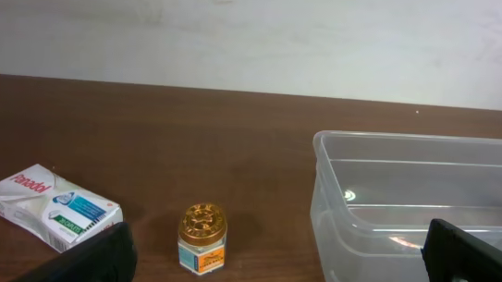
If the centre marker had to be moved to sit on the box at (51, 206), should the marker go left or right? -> left
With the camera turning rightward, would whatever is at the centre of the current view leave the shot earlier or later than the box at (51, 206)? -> later
